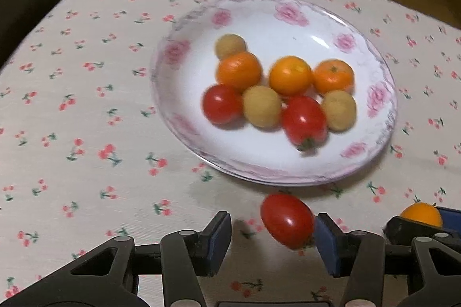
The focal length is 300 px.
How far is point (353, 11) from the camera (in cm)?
31.0
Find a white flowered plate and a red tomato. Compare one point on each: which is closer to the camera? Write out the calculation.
White flowered plate: pixel (276, 28), depth ≈ 25.8 cm
Red tomato: pixel (287, 219), depth ≈ 16.4 cm
Comparison: 16.4 < 25.8
Closer: red tomato
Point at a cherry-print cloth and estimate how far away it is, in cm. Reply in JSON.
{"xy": [72, 160], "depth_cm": 18.2}
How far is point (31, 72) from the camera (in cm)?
20.5
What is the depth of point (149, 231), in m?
0.174
